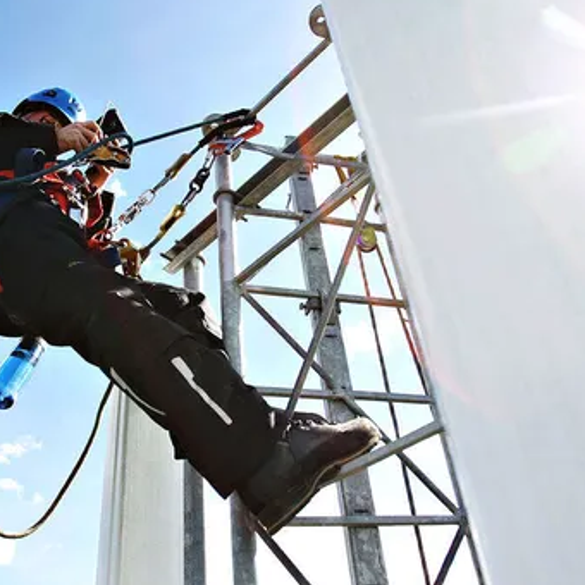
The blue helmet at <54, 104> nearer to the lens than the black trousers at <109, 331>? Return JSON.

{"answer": false}

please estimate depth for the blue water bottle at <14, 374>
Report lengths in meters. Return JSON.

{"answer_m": 1.899}

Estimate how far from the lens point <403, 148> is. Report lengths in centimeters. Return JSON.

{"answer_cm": 70.0}

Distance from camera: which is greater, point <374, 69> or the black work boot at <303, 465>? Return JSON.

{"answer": "black work boot at <303, 465>"}

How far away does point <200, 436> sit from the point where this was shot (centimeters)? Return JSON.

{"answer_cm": 157.5}

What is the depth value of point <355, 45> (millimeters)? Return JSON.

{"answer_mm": 748}

